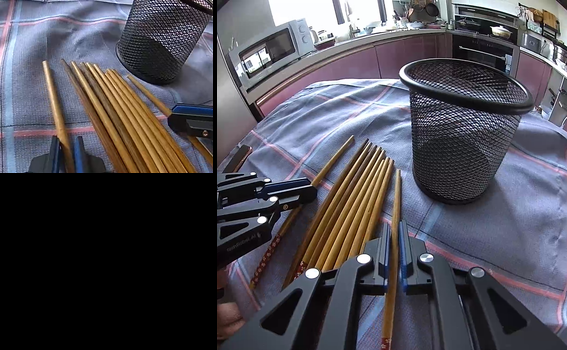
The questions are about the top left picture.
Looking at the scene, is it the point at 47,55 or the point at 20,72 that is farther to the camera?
the point at 47,55

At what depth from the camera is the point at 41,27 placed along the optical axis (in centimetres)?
20.4

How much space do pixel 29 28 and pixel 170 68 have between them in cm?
16.9

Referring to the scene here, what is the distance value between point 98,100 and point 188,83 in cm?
12.8

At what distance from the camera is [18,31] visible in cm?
19.5

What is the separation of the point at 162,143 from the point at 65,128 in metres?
0.081

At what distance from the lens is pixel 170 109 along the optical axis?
17.6cm

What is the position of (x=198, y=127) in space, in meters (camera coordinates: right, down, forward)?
(0.074, 0.030, 0.131)

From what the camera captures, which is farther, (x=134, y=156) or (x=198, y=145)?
(x=198, y=145)

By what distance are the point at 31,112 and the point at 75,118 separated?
3.5 centimetres

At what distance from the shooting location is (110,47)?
21.7 centimetres

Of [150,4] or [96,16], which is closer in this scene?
[150,4]

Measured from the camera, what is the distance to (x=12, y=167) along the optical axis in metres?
0.102

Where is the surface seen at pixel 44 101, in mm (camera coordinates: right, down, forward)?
(-50, 12, 143)

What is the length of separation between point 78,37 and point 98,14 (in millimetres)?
74

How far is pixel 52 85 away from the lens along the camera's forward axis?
15.4 cm

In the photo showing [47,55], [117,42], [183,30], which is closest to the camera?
[183,30]

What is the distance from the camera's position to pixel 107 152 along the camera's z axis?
0.427 ft

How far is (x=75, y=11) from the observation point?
0.823 ft

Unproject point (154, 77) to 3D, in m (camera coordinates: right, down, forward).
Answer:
(0.052, -0.010, 0.193)

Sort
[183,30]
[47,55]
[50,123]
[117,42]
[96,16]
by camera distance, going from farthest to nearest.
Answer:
[96,16] > [117,42] > [47,55] > [183,30] > [50,123]

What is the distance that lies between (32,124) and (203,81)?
0.722 ft

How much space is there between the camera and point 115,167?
0.406 feet
